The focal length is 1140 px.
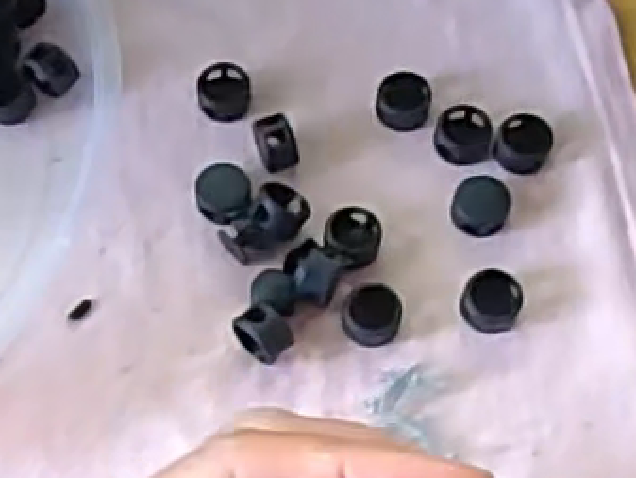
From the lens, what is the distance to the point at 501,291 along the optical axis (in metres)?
0.335

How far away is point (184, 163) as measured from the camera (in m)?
0.358

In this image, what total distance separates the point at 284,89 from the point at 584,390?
5.21 inches

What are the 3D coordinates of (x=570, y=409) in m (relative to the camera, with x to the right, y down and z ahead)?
(0.071, 0.048, 0.327)

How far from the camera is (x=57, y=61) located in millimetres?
358

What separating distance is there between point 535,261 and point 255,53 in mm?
113

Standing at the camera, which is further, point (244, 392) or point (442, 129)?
point (442, 129)

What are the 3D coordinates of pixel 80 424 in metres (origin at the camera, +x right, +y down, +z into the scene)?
(-0.069, 0.053, 0.322)

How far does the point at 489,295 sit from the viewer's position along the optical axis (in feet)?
1.100

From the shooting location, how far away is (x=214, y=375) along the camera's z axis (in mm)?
328

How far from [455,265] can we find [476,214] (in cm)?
1.6

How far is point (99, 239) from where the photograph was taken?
34.5 centimetres

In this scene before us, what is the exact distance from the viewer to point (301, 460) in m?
0.211

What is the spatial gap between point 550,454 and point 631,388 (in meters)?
0.032

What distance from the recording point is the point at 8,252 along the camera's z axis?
0.344m

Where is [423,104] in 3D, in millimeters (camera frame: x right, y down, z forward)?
(33, -42, 363)

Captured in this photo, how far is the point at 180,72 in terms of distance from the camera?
37.1cm

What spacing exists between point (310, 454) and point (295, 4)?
0.212m

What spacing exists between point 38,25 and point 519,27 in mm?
158
